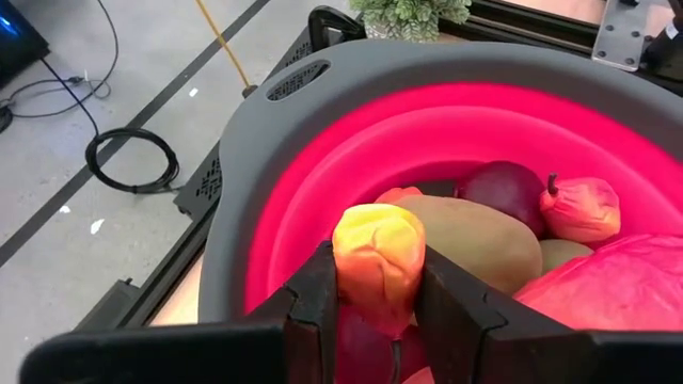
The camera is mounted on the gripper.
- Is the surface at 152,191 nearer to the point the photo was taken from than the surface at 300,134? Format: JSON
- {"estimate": false}
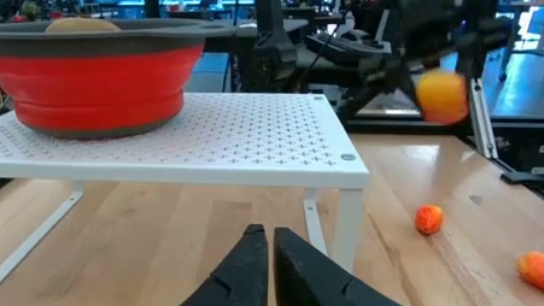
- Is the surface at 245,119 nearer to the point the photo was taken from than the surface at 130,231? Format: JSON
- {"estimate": true}
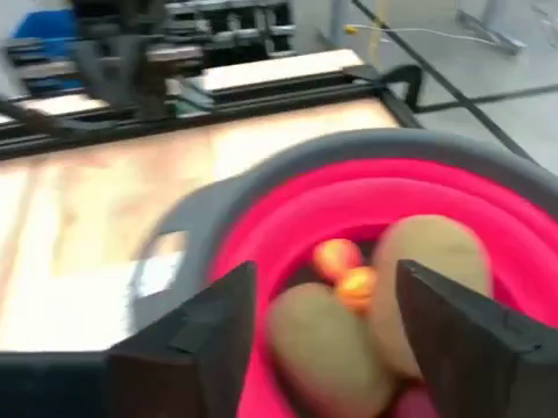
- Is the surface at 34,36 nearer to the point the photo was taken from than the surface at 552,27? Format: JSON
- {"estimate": true}
